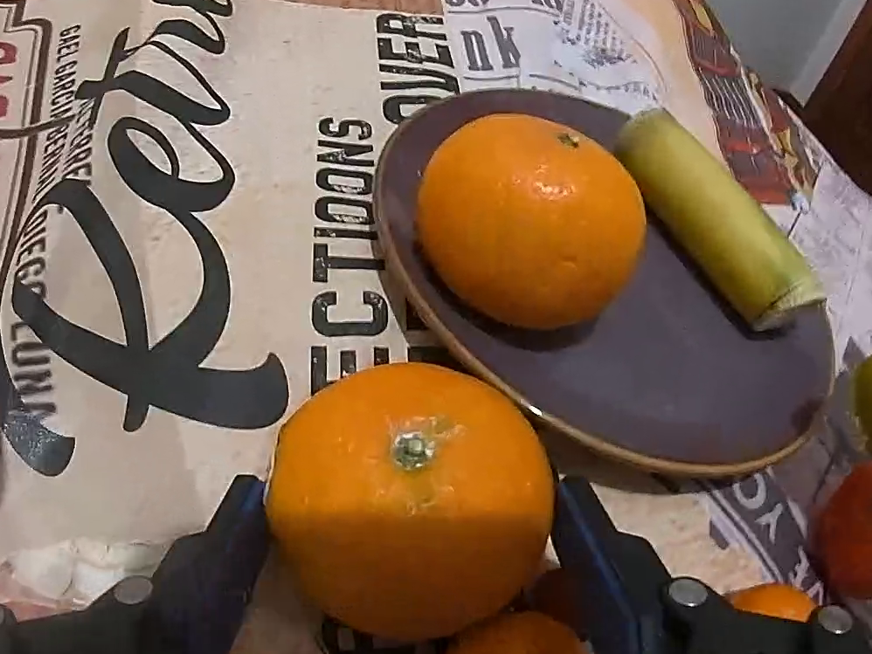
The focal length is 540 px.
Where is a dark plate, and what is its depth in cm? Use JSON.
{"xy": [667, 381], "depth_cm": 16.3}
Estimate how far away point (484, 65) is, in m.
0.268
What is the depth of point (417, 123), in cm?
19.5
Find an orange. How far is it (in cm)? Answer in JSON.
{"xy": [531, 219], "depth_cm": 13.6}
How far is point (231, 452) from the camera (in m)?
0.133
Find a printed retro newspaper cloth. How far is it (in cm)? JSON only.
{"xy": [45, 291], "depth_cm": 14.1}
